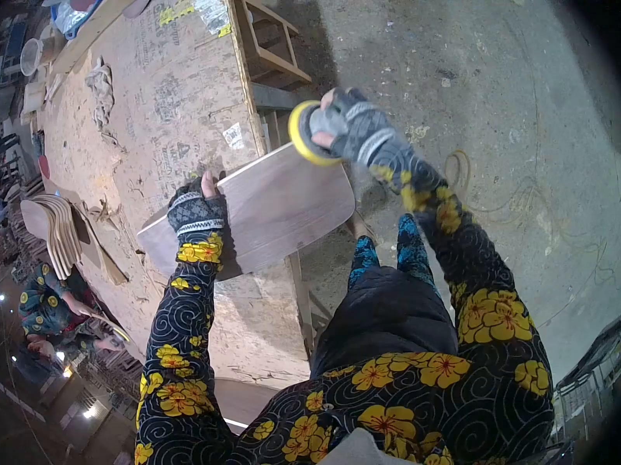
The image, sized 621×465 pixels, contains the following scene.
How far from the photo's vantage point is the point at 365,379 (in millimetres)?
248

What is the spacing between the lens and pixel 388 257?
1.259 metres

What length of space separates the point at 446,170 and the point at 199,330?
46.02 inches

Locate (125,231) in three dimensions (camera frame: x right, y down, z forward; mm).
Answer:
(-510, -9, 516)

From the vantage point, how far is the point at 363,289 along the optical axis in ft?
2.490

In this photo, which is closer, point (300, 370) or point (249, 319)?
point (249, 319)

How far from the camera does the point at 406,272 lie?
29.63 inches

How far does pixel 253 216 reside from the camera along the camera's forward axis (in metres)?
0.395

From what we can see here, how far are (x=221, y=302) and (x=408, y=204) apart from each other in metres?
0.483

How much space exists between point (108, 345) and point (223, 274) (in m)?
1.117

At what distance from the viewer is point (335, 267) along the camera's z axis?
4.570 ft

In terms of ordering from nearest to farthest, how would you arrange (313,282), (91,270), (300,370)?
(300,370) < (91,270) < (313,282)

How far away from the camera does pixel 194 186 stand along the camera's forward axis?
1.122 ft

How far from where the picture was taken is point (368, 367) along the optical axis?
0.273m

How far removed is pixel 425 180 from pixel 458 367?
23.2 centimetres

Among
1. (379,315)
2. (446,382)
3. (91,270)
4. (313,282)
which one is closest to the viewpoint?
(446,382)

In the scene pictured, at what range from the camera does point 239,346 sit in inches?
25.05

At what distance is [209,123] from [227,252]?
23.5 centimetres

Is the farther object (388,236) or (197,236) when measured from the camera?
(388,236)

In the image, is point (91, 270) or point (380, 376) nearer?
point (380, 376)

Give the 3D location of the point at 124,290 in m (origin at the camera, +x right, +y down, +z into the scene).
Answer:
(-0.687, 0.211, 0.671)

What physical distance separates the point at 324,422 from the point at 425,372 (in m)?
0.122

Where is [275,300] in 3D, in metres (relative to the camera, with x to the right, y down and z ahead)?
(-0.077, 0.151, 0.509)
